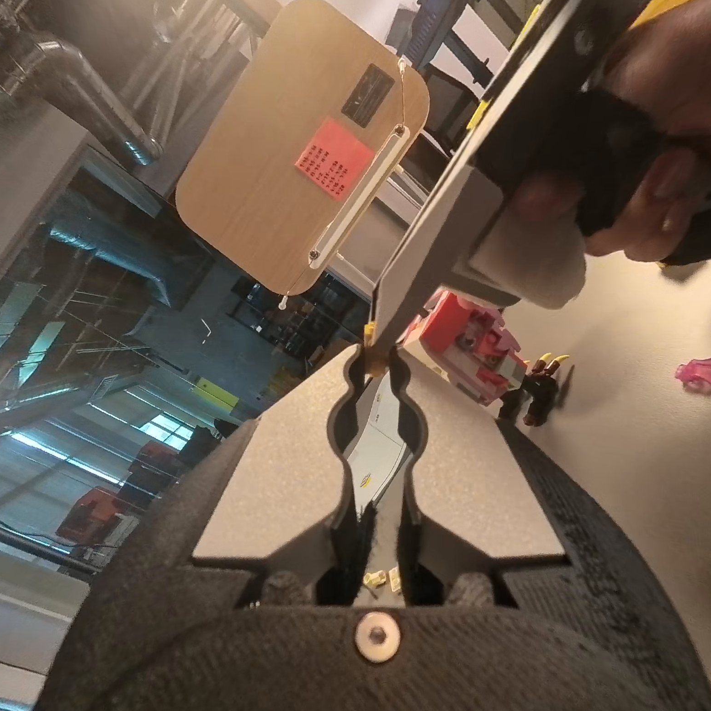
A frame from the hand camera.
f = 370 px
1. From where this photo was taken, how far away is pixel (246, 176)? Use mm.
547 millimetres.
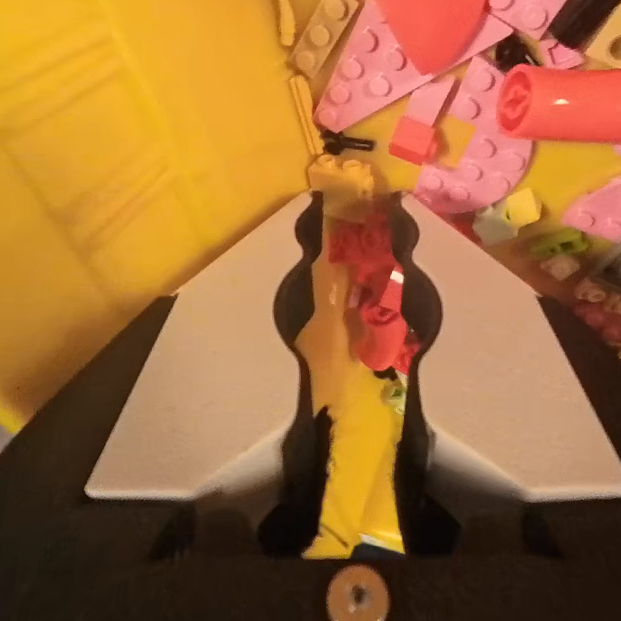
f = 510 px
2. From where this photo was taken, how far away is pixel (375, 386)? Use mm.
220 millimetres.
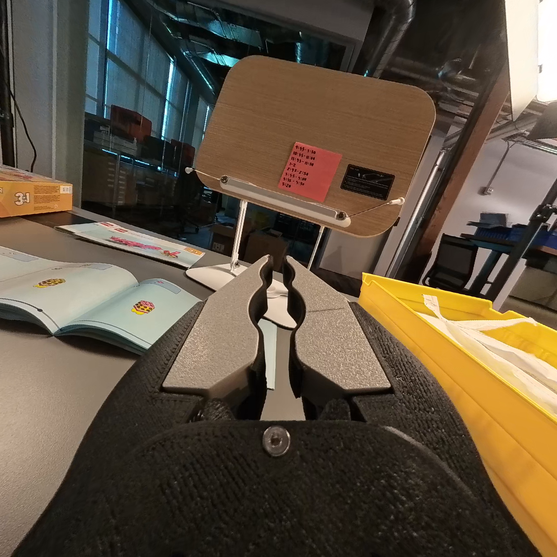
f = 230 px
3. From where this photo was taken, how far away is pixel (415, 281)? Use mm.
2600 millimetres.
